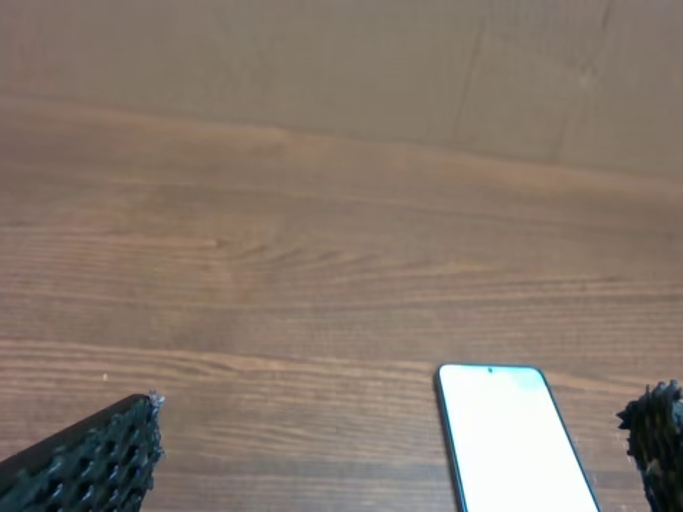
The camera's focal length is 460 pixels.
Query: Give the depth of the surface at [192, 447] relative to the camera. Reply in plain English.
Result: Somewhere near 0.256 metres.
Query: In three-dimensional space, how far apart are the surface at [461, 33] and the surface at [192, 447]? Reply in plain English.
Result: 0.514 metres or so.
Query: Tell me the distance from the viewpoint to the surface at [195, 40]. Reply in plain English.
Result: The depth is 0.550 metres.
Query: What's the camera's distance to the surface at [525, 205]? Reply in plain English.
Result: Its depth is about 0.512 metres.
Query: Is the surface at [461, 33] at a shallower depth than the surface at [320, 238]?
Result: Nope
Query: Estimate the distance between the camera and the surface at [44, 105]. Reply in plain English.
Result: Maybe 0.580 metres.
